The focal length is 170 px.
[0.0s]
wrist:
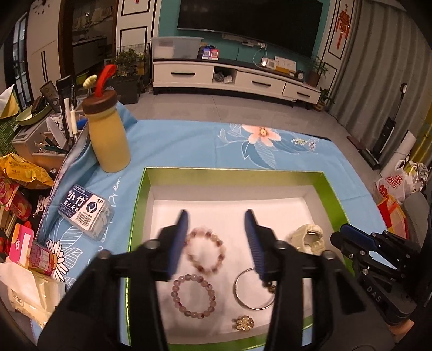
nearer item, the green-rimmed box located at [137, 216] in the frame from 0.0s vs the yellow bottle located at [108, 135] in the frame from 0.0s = green-rimmed box
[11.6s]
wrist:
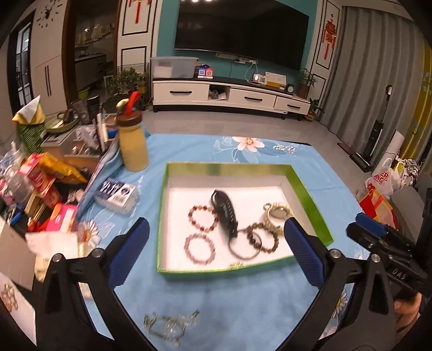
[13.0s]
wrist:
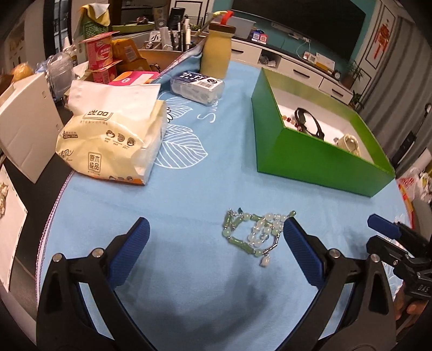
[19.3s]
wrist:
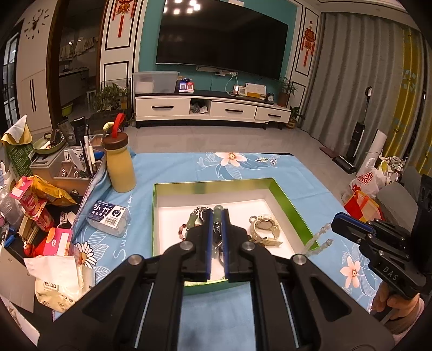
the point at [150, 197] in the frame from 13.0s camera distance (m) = 0.158
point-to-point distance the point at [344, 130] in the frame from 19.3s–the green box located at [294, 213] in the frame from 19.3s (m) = 2.341
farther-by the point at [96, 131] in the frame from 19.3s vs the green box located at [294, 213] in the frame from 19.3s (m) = 1.048
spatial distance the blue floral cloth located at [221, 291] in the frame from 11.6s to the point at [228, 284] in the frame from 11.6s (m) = 0.018
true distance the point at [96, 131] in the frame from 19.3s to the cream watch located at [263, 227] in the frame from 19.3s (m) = 1.766
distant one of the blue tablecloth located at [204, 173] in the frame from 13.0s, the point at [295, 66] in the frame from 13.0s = point at [295, 66] in the frame from 13.0s
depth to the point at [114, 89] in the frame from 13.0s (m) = 0.149
